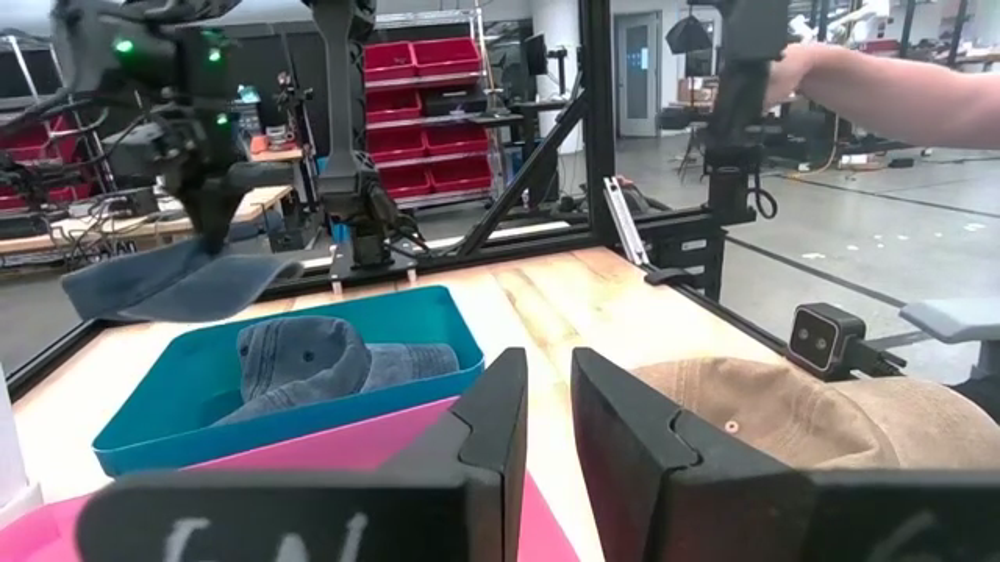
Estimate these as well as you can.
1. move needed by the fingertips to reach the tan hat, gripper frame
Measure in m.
right by 0.215, then down by 0.118, then forward by 0.150
